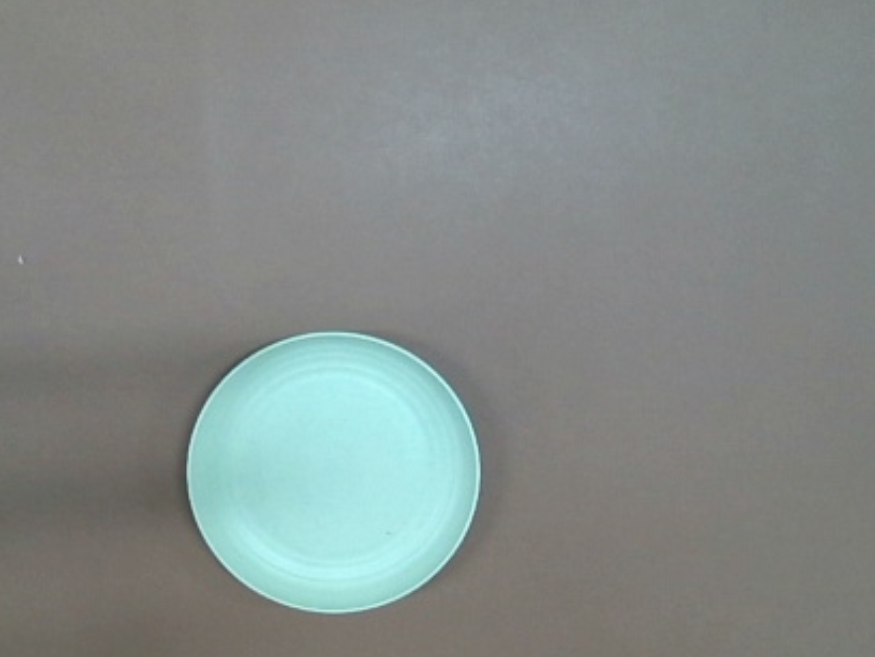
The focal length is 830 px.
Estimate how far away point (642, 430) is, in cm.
65.3
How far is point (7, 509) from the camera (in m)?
0.68
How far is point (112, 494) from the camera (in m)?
0.67
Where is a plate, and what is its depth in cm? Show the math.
Pixel: (333, 454)
Opposite edges: (187, 473), (479, 473)
Apparent size = 479 - 187 = 292 px
Real size ≈ 22.6 cm
Depth = focal length * real size / apparent size = 830 * 22.6 / 292 = 64.2 cm
